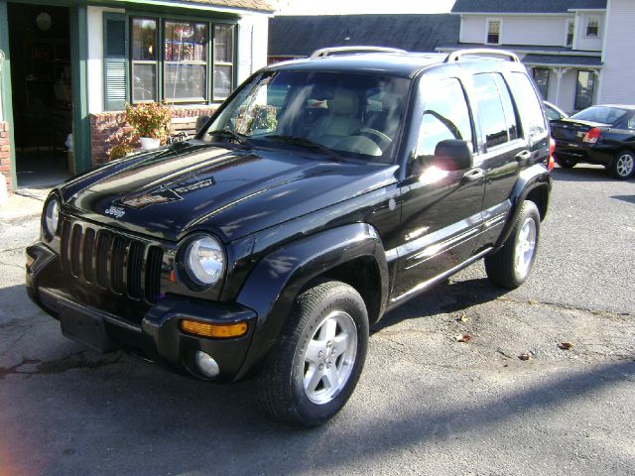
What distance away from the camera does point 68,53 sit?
13.0 meters

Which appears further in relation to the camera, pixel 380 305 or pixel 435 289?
pixel 435 289

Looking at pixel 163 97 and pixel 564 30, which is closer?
pixel 163 97

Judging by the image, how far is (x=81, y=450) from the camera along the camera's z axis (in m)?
3.49

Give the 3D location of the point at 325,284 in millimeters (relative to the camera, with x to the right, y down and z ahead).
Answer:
(44, 243, 3682)

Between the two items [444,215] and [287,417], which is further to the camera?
[444,215]

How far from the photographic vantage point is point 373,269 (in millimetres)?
4105

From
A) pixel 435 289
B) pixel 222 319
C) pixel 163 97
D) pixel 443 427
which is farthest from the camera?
pixel 163 97

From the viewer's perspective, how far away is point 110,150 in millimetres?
10422

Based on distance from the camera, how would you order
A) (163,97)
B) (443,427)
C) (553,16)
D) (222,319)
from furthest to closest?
1. (553,16)
2. (163,97)
3. (443,427)
4. (222,319)

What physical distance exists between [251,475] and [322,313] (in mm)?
858

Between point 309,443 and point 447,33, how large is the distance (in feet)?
149

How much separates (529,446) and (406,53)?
3.13 metres

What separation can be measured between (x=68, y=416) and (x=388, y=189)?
221cm

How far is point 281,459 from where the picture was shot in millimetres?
3498

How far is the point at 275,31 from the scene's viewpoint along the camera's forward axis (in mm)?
53906

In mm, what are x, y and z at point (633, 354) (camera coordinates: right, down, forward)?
(2292, 845, 5078)

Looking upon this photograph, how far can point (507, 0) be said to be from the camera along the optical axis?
40344 millimetres

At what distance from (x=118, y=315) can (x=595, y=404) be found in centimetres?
288

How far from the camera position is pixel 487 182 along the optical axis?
208 inches

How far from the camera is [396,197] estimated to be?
13.9ft

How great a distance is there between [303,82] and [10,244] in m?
3.88

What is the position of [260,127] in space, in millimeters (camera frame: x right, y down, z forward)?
(-397, -770, 4871)
